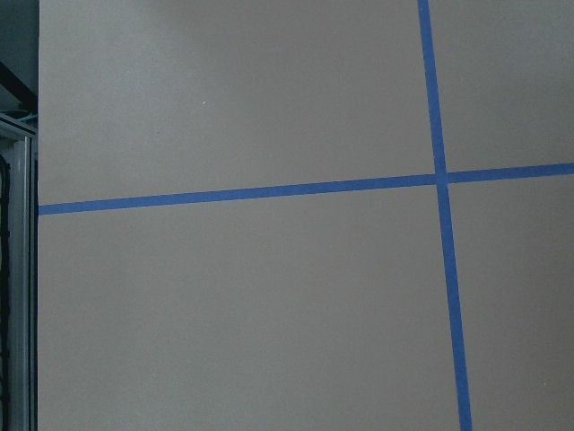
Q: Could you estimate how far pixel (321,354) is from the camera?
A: 373 mm.
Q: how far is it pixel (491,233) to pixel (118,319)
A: 350 mm.
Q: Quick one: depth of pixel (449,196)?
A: 374 mm.
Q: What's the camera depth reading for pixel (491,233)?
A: 367 mm.
